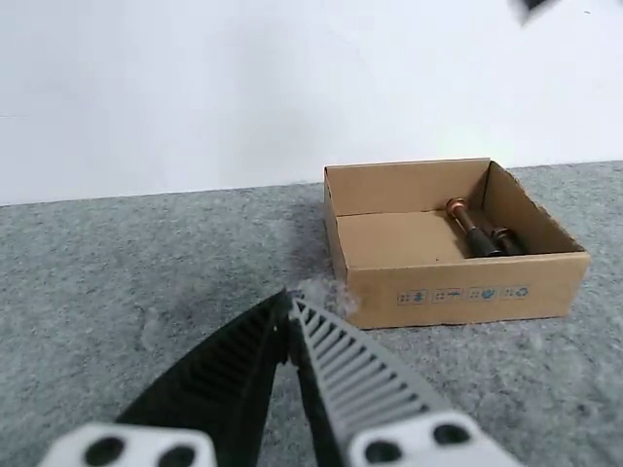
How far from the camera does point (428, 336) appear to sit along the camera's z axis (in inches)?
11.28

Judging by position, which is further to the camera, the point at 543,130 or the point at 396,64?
the point at 543,130

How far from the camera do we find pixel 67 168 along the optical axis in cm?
45.2

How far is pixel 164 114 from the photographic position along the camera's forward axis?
1.418ft

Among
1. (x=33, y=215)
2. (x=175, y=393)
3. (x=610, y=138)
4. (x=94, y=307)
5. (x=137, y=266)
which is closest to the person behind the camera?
(x=175, y=393)

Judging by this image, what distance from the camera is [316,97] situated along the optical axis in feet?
1.433

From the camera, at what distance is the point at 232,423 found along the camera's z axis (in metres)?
0.080

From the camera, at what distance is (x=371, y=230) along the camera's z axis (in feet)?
1.290

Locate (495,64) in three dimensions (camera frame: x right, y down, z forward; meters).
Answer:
(0.183, -0.167, 0.436)

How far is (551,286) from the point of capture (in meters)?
0.279

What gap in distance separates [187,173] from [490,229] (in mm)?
304

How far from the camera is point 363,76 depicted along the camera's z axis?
43.0 centimetres

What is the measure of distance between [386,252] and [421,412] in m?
0.283

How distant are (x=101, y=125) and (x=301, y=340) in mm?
401

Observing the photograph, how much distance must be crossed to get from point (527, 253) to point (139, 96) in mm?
370

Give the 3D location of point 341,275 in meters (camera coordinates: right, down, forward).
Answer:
(0.020, 0.028, 0.290)

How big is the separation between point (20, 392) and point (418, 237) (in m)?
0.305

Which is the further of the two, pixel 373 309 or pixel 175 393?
pixel 373 309

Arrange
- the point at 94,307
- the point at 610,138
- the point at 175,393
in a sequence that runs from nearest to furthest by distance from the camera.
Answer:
the point at 175,393 < the point at 94,307 < the point at 610,138

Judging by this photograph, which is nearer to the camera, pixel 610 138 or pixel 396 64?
pixel 396 64

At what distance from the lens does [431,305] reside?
0.926 ft

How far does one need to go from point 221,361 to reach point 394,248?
0.282m

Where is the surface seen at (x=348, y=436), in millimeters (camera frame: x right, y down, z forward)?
(7, 36, 78)
